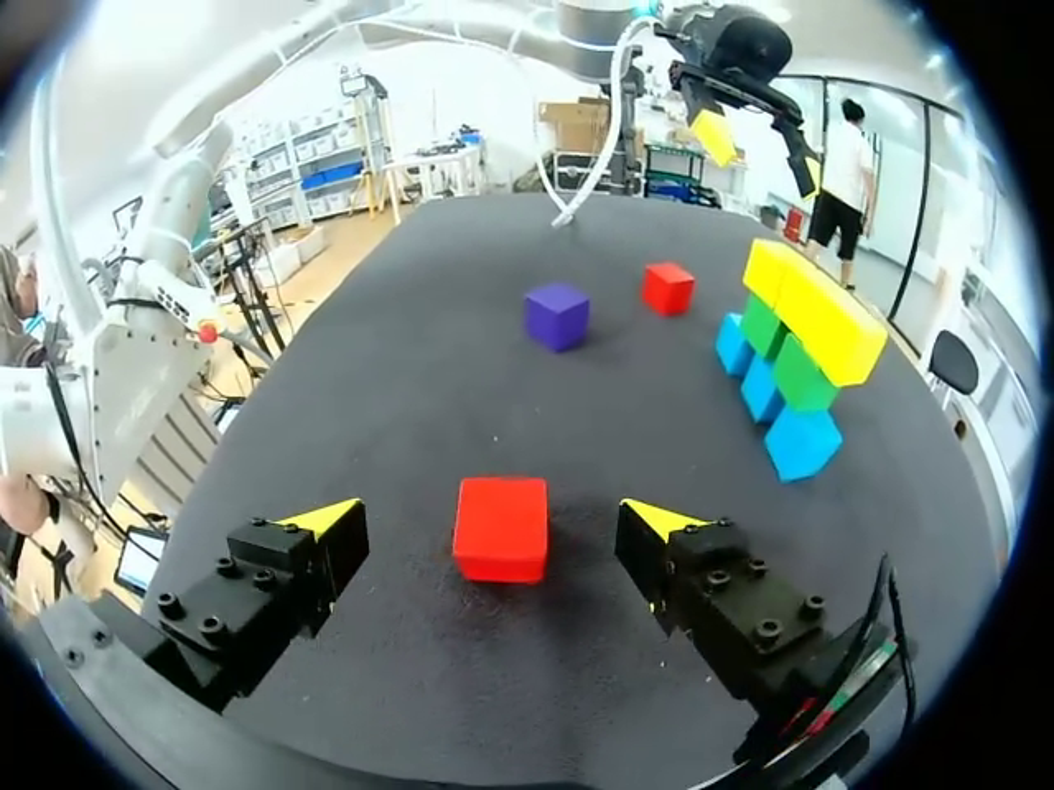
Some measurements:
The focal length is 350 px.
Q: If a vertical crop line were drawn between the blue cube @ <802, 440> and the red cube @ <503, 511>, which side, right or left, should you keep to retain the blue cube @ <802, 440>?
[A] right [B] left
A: A
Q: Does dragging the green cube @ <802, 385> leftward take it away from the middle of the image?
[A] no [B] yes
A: A
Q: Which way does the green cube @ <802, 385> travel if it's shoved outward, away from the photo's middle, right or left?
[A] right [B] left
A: A
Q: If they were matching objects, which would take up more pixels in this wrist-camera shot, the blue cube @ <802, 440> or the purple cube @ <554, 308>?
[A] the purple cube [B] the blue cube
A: B
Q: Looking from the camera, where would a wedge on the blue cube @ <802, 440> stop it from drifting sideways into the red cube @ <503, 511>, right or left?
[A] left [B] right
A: A
